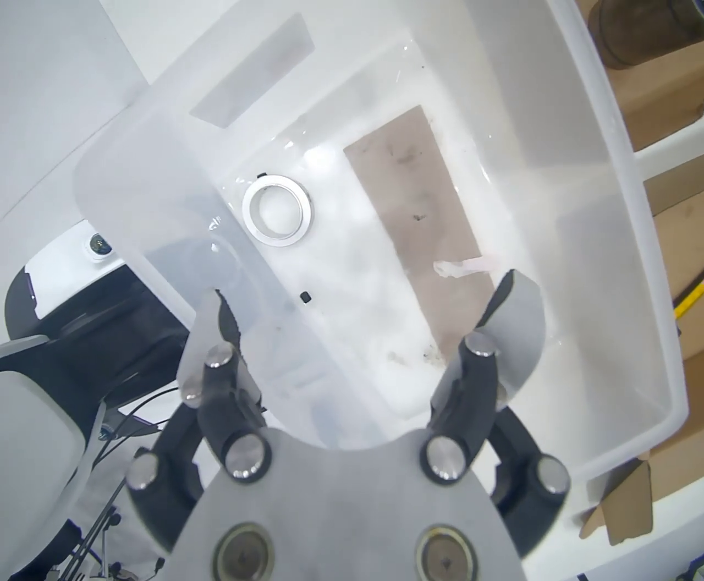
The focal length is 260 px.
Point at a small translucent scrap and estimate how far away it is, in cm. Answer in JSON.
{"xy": [462, 269], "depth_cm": 20.7}
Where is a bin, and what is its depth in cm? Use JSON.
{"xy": [621, 165], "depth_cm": 10.0}
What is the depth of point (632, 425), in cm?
15.2
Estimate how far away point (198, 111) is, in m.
0.105
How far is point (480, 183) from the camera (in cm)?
18.7
